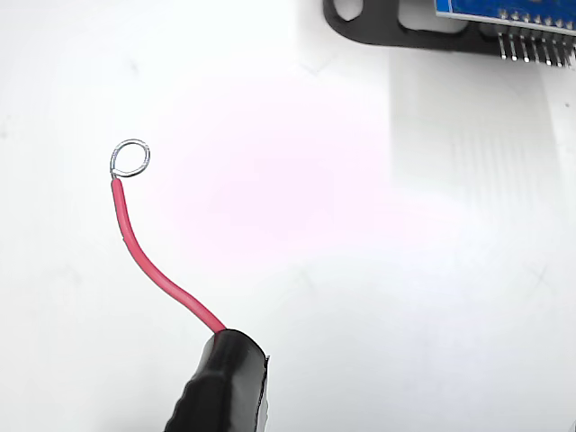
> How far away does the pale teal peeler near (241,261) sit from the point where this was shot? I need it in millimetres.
not in view
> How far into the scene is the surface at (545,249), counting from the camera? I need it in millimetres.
276 mm
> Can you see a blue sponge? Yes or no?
no
